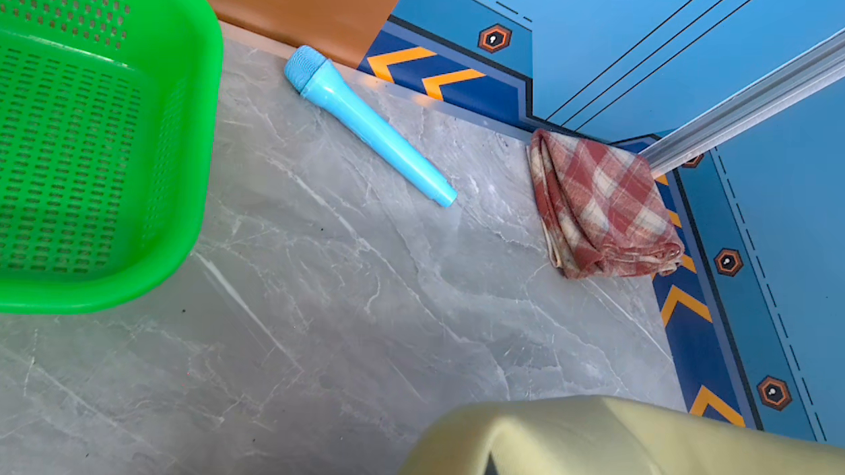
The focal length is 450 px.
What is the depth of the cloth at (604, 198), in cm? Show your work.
Physical size ≈ 20.7 cm
Opposite edges: (594, 142), (618, 275)
Size in pixels = √((618 - 594)² + (275 - 142)²) = 135 px
Depth = focal length × physical size / size in pixels = 450 × 20.7 / 135 = 69.0 cm
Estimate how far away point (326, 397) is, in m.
0.406
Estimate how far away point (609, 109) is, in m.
0.758
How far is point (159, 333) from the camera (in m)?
0.352
